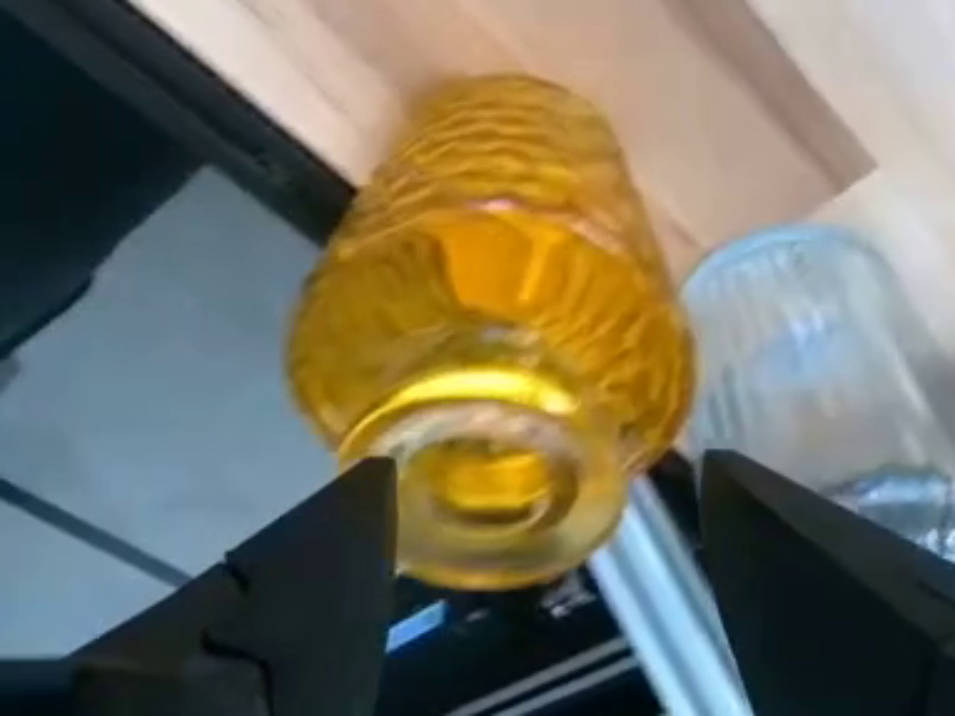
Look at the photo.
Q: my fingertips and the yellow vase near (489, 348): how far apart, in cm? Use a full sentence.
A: The yellow vase near (489, 348) is located 2.1 cm from the end effector's fingertips.
